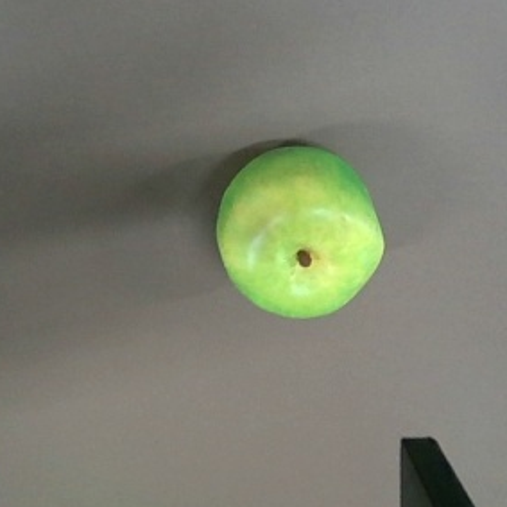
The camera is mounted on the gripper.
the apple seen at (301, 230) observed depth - 317 millimetres.
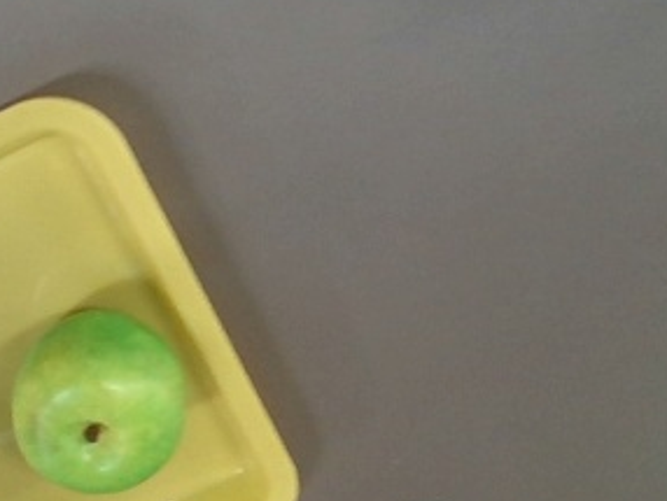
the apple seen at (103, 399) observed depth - 394 millimetres.
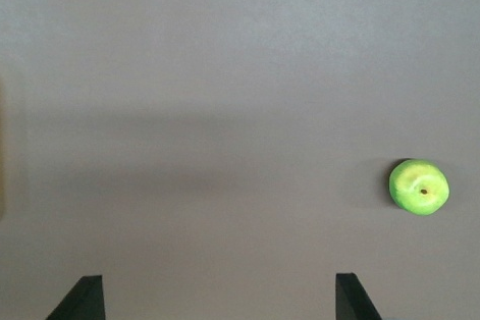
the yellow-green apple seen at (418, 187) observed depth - 559 millimetres.
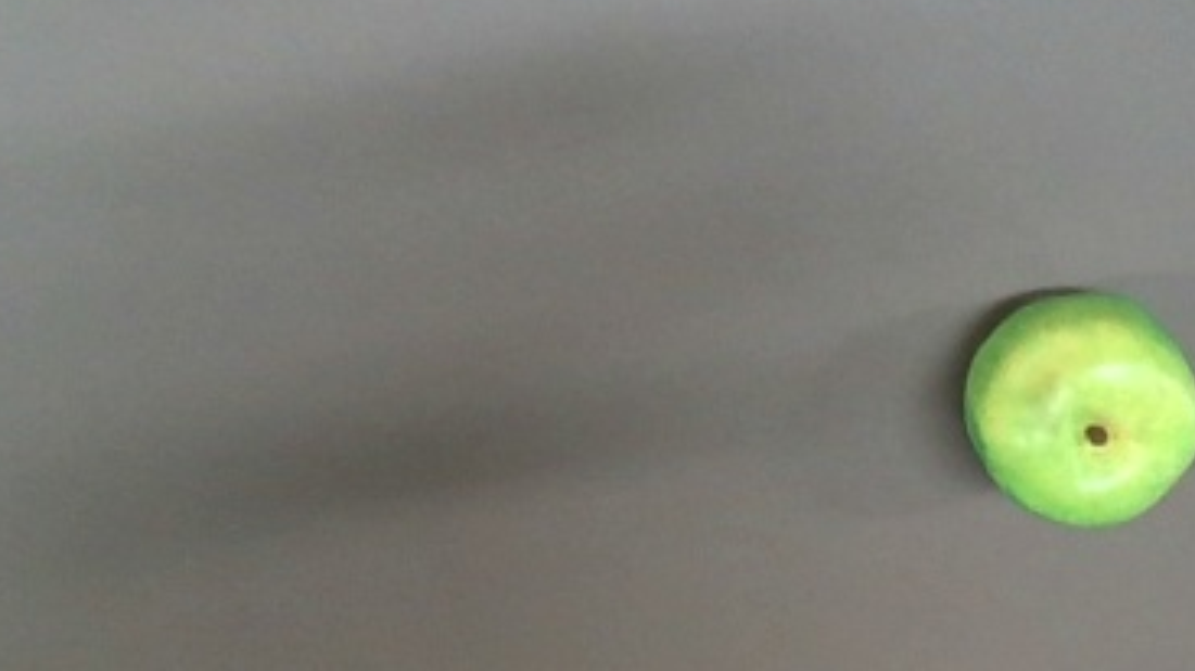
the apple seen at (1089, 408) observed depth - 426 millimetres.
